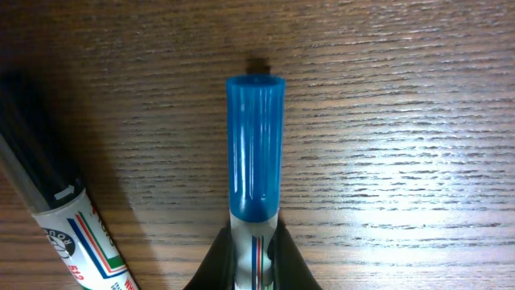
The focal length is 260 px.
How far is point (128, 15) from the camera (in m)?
0.066
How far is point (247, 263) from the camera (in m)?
0.081
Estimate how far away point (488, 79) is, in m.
0.069
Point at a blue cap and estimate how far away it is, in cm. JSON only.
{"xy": [254, 89], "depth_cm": 6.1}
